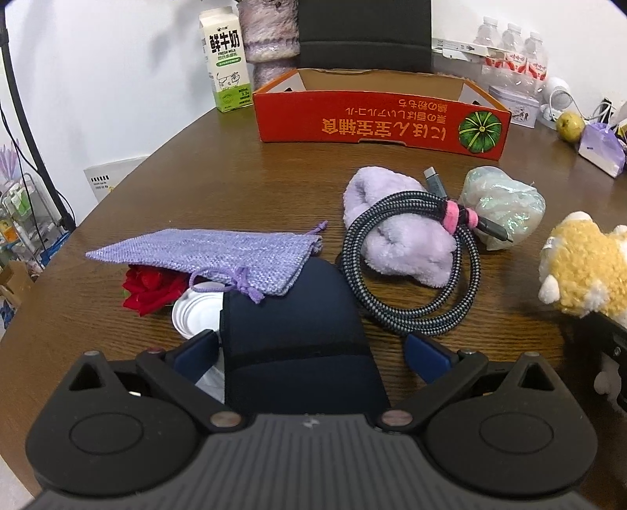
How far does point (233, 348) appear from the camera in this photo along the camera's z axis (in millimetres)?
122

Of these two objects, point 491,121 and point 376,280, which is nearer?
point 376,280

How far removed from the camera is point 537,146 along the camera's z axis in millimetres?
364

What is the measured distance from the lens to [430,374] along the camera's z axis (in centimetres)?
10.7

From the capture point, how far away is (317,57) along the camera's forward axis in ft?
1.54

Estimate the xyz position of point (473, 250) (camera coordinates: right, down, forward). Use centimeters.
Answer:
(10.0, -0.7, 16.3)

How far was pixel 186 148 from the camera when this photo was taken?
1.298 ft

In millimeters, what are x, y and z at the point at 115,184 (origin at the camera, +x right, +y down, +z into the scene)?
(-762, -296, 918)

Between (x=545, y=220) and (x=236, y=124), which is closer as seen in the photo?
(x=545, y=220)

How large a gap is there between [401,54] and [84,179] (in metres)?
1.25

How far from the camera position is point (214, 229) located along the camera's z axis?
0.793 feet

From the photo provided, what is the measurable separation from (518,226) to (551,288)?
63 mm

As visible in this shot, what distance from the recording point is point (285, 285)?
13.5 centimetres

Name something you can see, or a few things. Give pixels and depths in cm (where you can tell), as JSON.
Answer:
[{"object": "open red cardboard box", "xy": [376, 122], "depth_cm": 31.5}, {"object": "purple knit drawstring bag", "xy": [204, 251], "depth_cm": 16.3}, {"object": "coiled braided cable", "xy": [412, 271]}, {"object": "milk carton", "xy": [227, 59], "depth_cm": 45.5}, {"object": "white lid", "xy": [192, 314], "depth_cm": 15.7}, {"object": "dark navy pouch", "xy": [298, 334], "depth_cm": 12.7}]

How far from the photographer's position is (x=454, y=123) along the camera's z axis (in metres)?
0.29

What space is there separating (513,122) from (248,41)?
1.820 ft

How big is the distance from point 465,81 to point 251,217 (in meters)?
0.47

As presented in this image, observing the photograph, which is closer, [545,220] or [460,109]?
[545,220]
